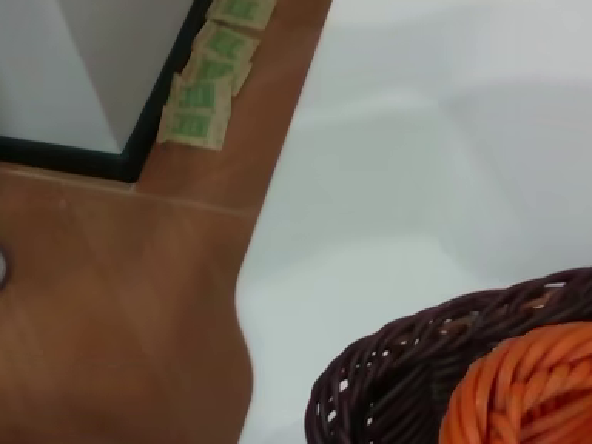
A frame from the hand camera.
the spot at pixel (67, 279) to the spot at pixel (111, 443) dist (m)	0.27
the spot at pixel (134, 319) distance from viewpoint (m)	1.30
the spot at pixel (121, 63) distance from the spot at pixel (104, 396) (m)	0.49
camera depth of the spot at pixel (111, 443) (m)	1.20
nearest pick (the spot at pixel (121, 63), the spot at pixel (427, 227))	spot at pixel (427, 227)
